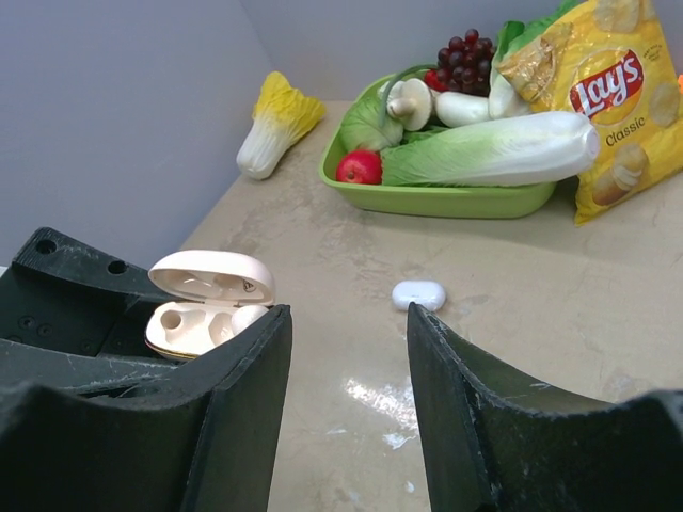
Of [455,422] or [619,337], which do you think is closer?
[455,422]

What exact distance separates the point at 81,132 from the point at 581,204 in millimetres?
733

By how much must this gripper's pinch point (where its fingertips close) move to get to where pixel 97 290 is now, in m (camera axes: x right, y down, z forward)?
(-0.113, -0.005, 0.039)

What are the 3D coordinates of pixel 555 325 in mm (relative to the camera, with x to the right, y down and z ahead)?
(223, 69, 452)

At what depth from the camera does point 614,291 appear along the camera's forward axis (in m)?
0.450

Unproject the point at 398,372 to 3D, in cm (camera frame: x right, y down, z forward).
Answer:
(5.6, 12.8, 48.8)

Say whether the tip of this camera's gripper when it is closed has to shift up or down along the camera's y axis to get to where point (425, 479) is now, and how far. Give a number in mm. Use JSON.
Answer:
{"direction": "down", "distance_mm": 197}

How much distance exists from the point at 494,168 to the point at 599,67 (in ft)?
0.521

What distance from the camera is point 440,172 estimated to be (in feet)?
1.682

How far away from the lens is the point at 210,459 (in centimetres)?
6.7

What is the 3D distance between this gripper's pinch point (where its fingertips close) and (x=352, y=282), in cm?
44.3

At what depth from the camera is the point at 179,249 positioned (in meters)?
0.827

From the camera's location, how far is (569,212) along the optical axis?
20.79 inches

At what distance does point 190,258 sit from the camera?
16.0cm

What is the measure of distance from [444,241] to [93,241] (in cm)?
58.2

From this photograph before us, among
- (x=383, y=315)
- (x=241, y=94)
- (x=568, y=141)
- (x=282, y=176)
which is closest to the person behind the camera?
(x=568, y=141)

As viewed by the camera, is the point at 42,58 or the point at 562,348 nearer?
the point at 562,348

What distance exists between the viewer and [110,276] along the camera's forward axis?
19.0 centimetres

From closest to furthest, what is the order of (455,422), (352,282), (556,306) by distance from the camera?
(455,422), (556,306), (352,282)

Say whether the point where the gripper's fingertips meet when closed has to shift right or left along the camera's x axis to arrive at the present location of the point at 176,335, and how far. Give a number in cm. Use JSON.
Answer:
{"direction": "left", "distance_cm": 6.7}

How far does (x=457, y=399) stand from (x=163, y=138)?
2.669ft

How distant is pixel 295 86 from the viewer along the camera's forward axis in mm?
941

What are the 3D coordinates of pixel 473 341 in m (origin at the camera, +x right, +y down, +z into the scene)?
(0.140, 0.090, 0.477)

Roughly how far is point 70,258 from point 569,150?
16.31 inches

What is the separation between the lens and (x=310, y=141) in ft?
2.770

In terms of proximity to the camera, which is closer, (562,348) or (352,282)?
(562,348)

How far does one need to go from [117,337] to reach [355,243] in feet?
1.484
